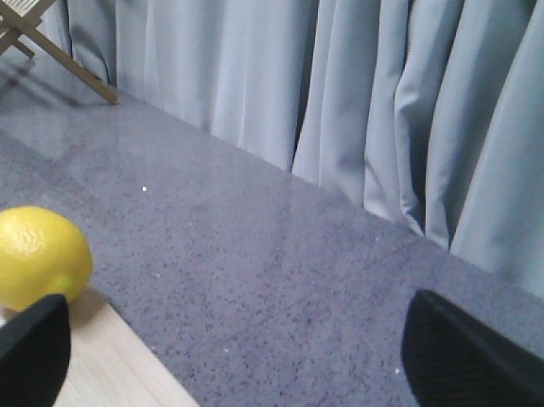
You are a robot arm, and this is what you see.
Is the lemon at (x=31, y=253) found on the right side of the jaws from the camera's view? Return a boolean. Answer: false
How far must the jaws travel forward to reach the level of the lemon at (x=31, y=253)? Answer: 0.153 metres
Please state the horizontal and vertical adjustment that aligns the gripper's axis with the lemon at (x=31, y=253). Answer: 0.126 metres to the left, 0.058 metres down
